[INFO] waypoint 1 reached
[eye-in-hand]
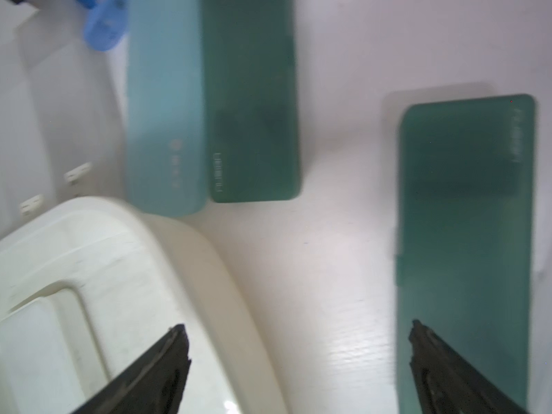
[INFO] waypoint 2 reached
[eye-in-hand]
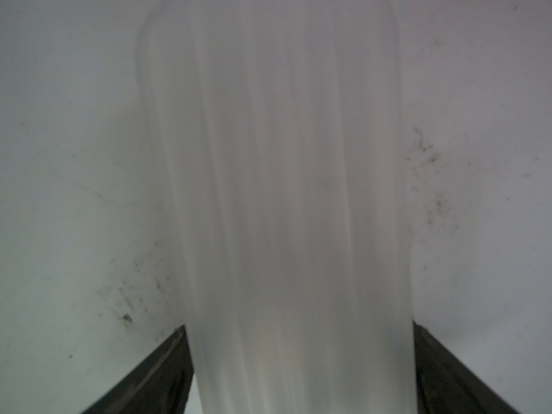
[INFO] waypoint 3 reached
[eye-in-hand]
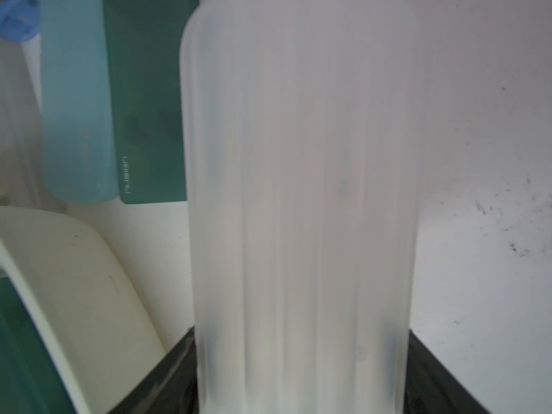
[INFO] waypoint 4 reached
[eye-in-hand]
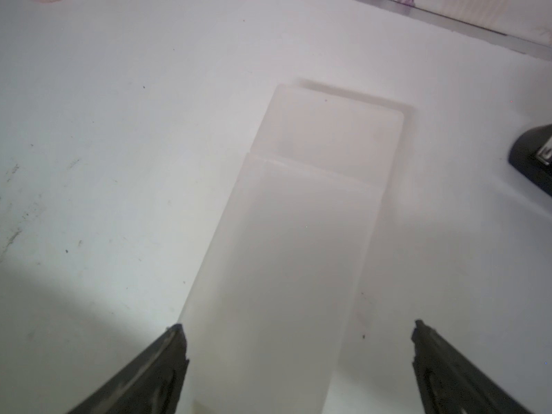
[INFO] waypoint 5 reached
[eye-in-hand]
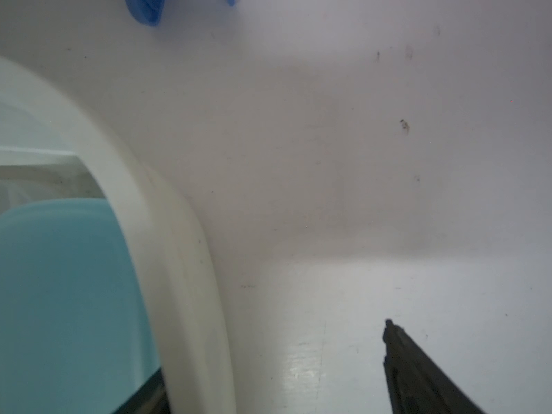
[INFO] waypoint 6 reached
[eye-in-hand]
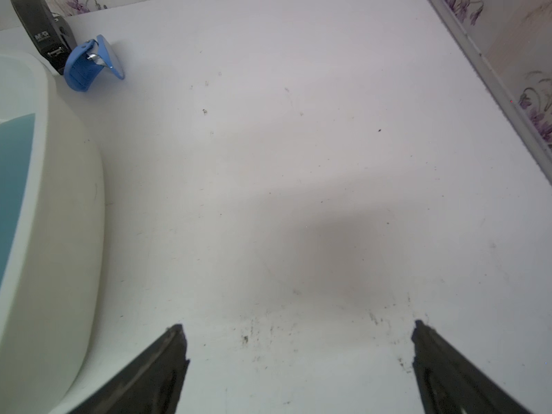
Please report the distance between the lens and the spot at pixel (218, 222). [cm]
~20.8 cm
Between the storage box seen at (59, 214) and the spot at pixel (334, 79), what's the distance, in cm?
~25.9 cm
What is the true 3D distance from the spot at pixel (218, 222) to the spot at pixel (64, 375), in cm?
~13.1 cm
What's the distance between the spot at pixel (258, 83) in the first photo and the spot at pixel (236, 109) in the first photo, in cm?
~2.3 cm
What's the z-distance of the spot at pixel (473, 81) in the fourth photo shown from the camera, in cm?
~13.8 cm
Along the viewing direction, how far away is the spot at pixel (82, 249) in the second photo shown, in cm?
~9.6 cm
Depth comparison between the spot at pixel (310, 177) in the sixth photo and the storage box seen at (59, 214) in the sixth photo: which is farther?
The spot at pixel (310, 177) in the sixth photo
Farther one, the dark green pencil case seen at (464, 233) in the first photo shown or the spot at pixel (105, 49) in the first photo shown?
The spot at pixel (105, 49) in the first photo shown
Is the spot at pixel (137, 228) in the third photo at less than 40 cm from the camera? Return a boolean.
True
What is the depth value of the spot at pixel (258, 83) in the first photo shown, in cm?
~16.8 cm
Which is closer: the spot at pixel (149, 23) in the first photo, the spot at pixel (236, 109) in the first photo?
The spot at pixel (236, 109) in the first photo
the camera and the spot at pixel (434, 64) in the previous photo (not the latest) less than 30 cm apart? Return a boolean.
True
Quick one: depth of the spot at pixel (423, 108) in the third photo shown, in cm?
~14.7 cm
